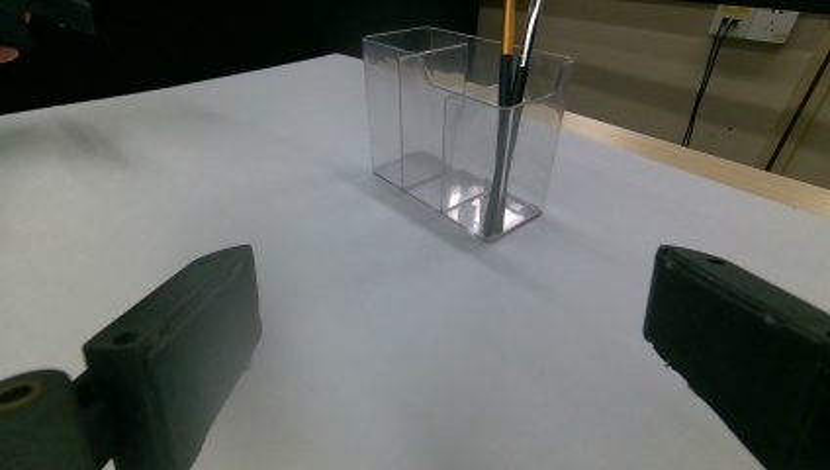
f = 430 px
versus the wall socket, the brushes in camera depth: closer
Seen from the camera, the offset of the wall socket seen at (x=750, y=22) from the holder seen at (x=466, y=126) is 0.83 metres right, 0.48 metres up and 0.84 metres forward.
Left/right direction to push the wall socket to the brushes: left.
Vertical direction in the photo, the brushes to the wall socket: up.
